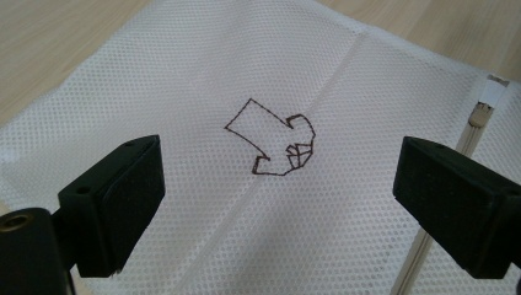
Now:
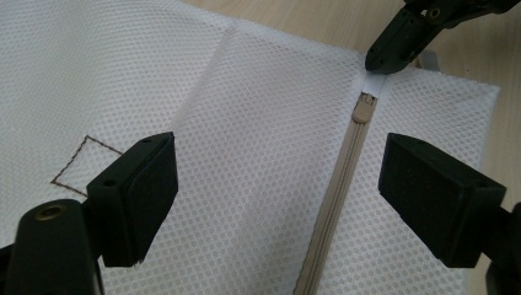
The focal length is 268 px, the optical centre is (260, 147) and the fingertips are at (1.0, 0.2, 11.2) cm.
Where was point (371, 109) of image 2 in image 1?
[487, 117]
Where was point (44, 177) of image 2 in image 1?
[218, 123]
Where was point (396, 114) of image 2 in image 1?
[510, 124]
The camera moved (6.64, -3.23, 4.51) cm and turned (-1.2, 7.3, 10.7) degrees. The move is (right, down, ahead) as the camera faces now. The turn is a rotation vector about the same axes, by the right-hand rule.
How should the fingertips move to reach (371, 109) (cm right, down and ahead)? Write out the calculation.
Match in image 1: (487, 117)
Lens distortion: small
With the camera's turn undone = (487, 117) rotated by (1.2, -7.3, -10.7) degrees = (426, 79)
Shift in x = 426 - 371 = 55 px
Pixels from centre = 426 - 260 = 166 px
Depth = (focal length * move right - pixels from centre * move ahead) / shift = (268 * 6.64 - 166 * 4.51) / 55 = (1779.52 - 748.66) / 55 = 1030.86 / 55 = 18.7 cm
Right of the camera = (x - centre x) * depth / focal length = (371 - 260) * 18.7 / 268 = 7.7 cm
Down from the camera = (y - centre y) * depth / focal length = (109 - 147) * 18.7 / 268 = -2.7 cm
Offset = (right, down, depth) - fingertips = (7.7, -2.7, 18.7) - (1.0, 0.2, 11.2) = (6.7, -2.9, 7.5) cm
Between the fingers? no
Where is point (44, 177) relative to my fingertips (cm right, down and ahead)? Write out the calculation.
Match in image 1: (218, 123)
Lens distortion: small
With the camera's turn undone = (218, 123) rotated by (1.2, -7.3, -10.7) degrees = (178, 128)
Shift in x = 178 - 44 = 134 px
Pixels from centre = 178 - 260 = -82 px
Depth = (focal length * move right - pixels from centre * move ahead) / shift = (268 * 6.64 - (-82) * 4.51) / 134 = (1779.52 - (-369.82)) / 134 = 2149.34 / 134 = 16.0 cm
Right of the camera: about -13.1 cm
Down from the camera: about 1.8 cm
Offset = (right, down, depth) - fingertips = (-13.1, 1.8, 16.0) - (1.0, 0.2, 11.2) = (-14.1, 1.6, 4.8) cm
Between the fingers? no
